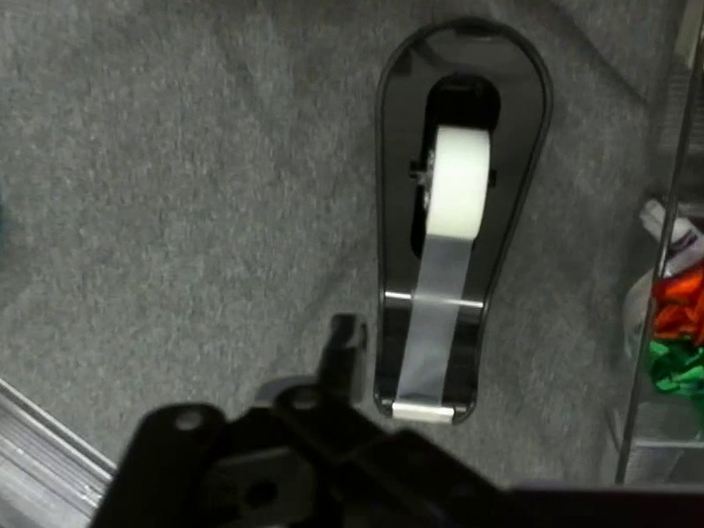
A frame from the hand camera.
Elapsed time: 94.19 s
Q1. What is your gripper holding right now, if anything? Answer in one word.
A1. Nothing

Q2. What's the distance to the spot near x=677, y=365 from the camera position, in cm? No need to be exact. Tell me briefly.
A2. I'd say 28 cm.

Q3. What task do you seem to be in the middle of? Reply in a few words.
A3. Possibly reaching toward a tape dispenser

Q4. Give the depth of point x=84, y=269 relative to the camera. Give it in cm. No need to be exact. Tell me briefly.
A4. 35 cm, roughly.

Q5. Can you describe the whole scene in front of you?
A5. A black tape dispenser with a whitish roll of tape lies on a grey fabric surface, with my dark gripper at the bottom of the view. At the right edge, a clear container holds bright orange-red and green items, and part of another clear, ridged object shows at the lower left.

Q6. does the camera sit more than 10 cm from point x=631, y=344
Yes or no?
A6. yes

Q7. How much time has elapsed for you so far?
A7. The elapsed time is 94.19 s.

